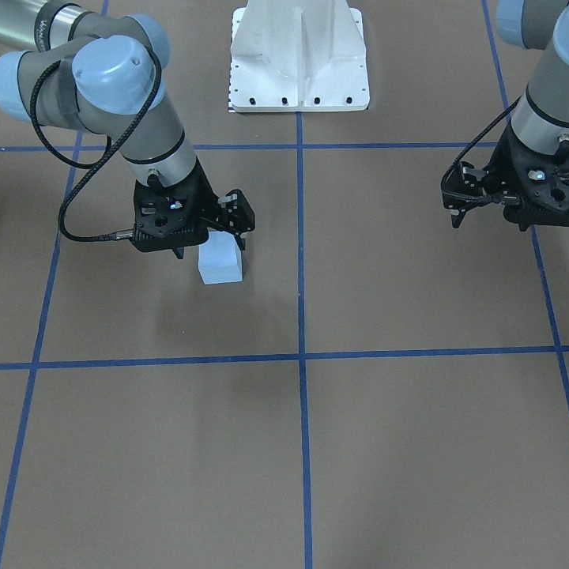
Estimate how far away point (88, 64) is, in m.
0.500
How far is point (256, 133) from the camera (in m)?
1.007
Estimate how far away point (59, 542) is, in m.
0.716
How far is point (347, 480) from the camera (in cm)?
76.3
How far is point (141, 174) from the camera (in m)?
0.594
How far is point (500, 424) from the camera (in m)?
0.808
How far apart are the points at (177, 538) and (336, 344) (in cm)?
34.4
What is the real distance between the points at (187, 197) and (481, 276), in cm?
49.8
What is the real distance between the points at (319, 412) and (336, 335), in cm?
12.0
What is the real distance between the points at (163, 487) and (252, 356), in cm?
21.8
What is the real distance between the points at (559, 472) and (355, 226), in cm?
49.1
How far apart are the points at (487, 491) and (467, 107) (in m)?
0.703
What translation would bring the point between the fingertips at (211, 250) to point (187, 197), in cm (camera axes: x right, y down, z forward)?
0.6, -5.2, -14.3
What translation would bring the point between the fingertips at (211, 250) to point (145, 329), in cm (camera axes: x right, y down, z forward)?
-11.3, 11.9, 5.1
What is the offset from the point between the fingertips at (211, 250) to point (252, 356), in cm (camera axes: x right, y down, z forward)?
5.4, 16.0, 3.7
